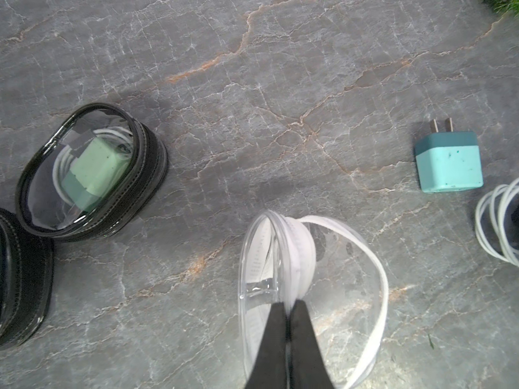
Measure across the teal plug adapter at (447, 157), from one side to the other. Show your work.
Real span ≈ 4.6 cm
Edge pixels: (444, 132), (452, 190)
Span in the image = √((452 - 444)² + (190 - 132)²) = 59 px
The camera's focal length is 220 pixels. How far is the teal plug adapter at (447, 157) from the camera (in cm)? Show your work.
Distance from the camera = focal length · real span / span in the image = 220 · 4.6 / 59 = 17.2 cm
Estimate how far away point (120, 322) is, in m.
0.179
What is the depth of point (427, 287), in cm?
18.8
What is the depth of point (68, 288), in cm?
18.3
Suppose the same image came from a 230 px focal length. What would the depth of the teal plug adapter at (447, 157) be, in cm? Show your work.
Distance from the camera = focal length · real span / span in the image = 230 · 4.6 / 59 = 17.9 cm
